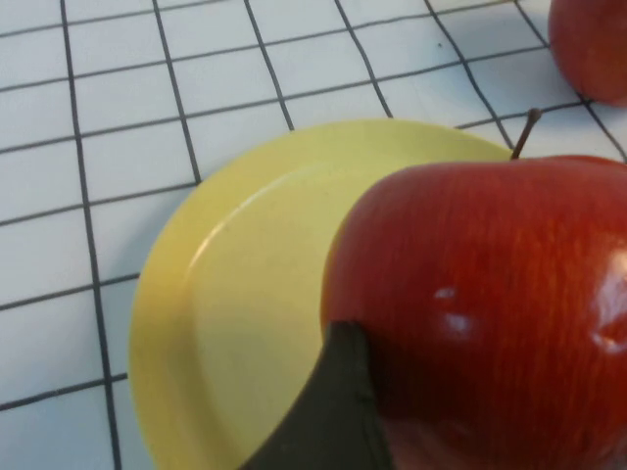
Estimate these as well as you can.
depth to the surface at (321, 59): 31 centimeters
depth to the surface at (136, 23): 32 centimeters
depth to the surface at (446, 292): 10 centimeters
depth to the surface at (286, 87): 30 centimeters
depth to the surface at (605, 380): 9 centimeters
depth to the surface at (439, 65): 31 centimeters
